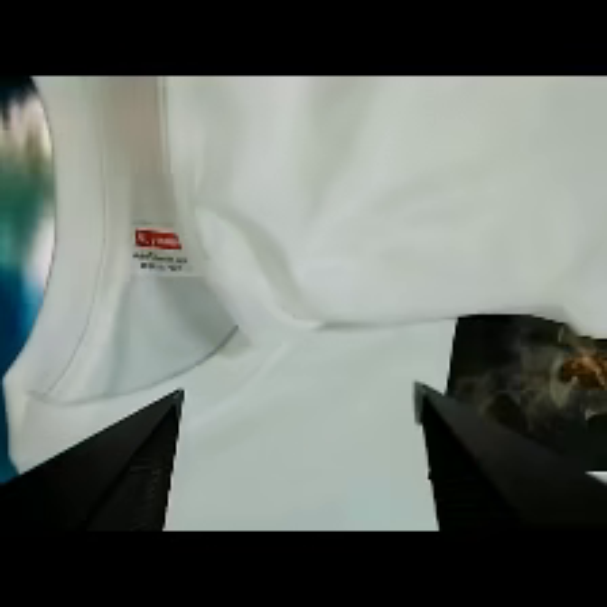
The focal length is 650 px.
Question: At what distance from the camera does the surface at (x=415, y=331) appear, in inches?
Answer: 12.8 in

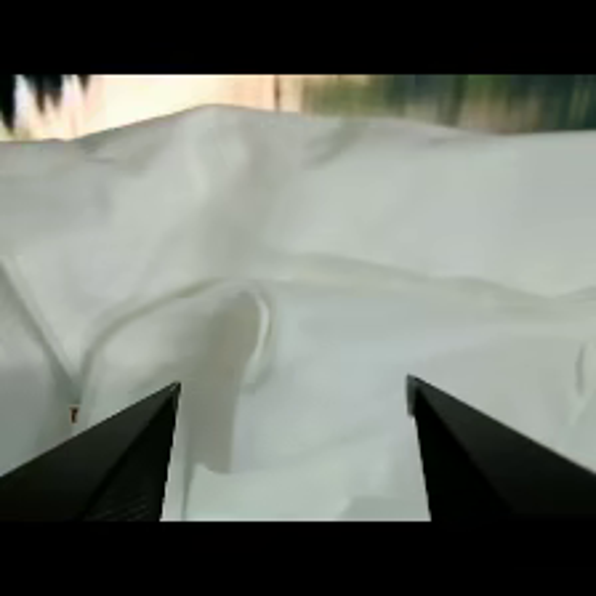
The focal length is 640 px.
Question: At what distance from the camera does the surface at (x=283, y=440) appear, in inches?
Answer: 11.5 in

